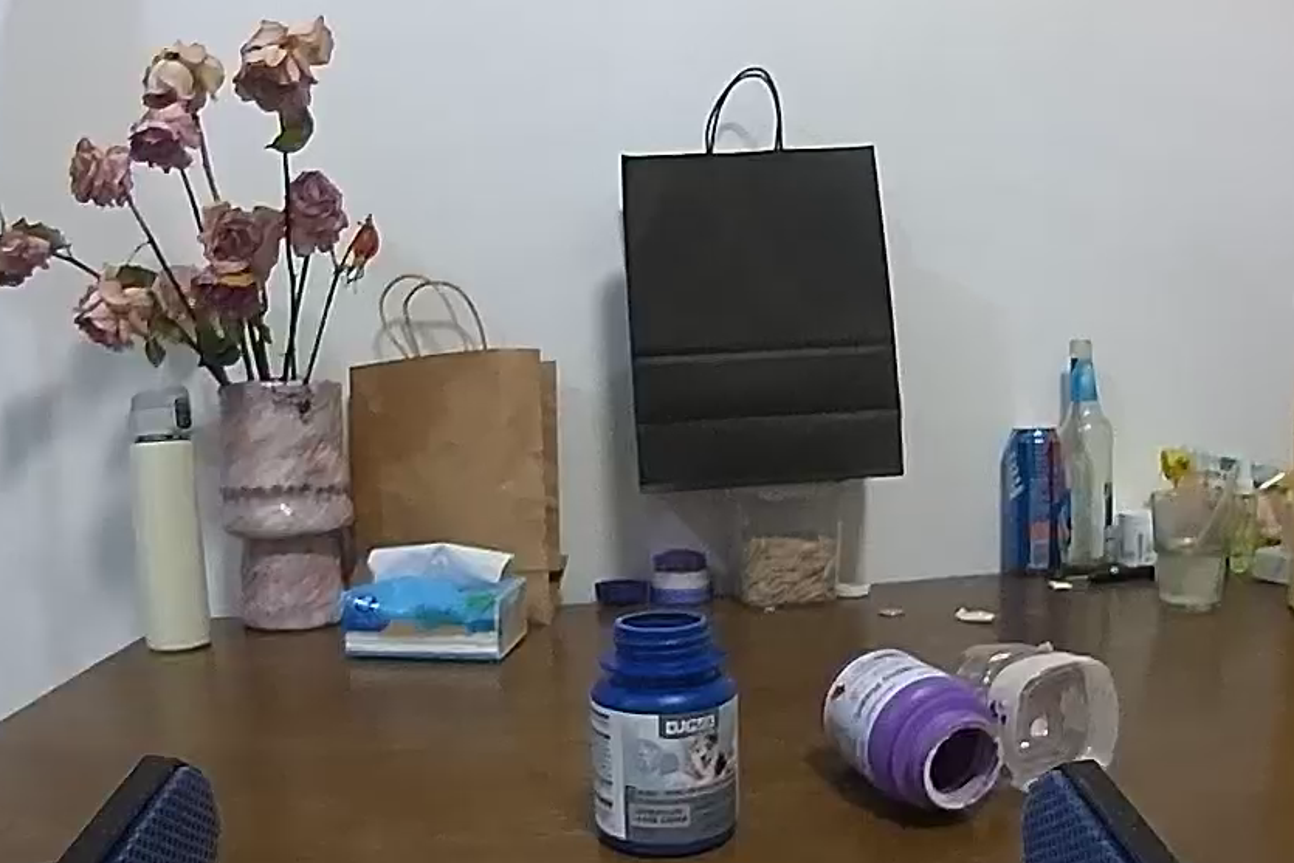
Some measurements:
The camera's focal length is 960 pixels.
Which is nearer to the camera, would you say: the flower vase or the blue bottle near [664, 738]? the blue bottle
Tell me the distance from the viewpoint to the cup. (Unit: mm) around 409 mm
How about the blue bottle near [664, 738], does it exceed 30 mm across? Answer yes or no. yes
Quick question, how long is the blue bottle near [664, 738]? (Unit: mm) around 107 mm
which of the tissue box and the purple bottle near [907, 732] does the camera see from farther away the tissue box
